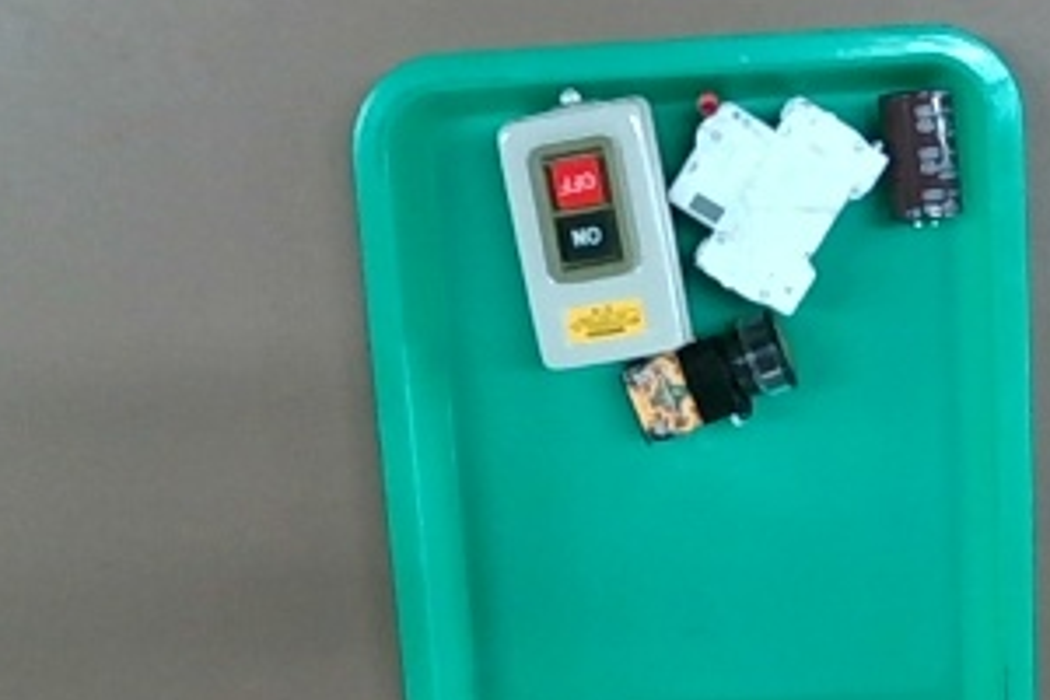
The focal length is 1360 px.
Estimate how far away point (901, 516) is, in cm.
58.3
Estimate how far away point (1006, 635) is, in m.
0.566
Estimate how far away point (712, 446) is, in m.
0.579
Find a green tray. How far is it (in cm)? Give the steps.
Pixel: (764, 624)
Edge pixels: (383, 456), (1026, 417)
Size in the image = sqrt((1026 - 383)**2 + (456 - 417)**2) = 644 px
Actual size ~ 26.2 cm
Distance from the camera = focal length * actual size / size in the image = 1360 * 26.2 / 644 = 55.3 cm
